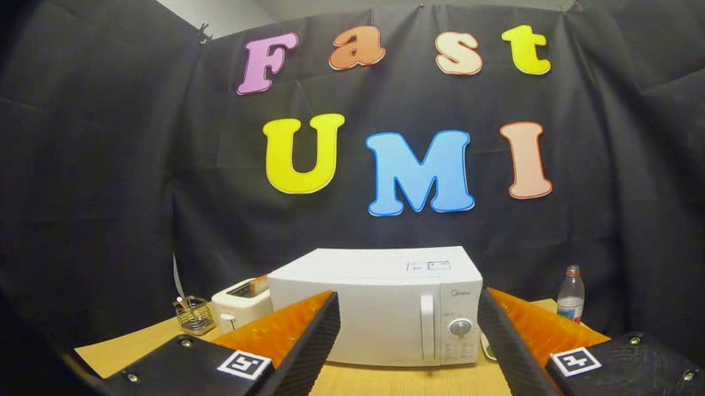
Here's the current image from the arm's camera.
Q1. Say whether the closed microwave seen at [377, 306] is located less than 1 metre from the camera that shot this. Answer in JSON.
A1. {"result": true}

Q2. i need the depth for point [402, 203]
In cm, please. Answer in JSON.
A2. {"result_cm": 90.4}

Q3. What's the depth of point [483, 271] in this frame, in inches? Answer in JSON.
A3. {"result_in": 32.1}

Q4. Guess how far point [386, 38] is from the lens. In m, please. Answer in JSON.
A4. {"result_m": 1.001}

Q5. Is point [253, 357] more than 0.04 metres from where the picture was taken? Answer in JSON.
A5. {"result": true}

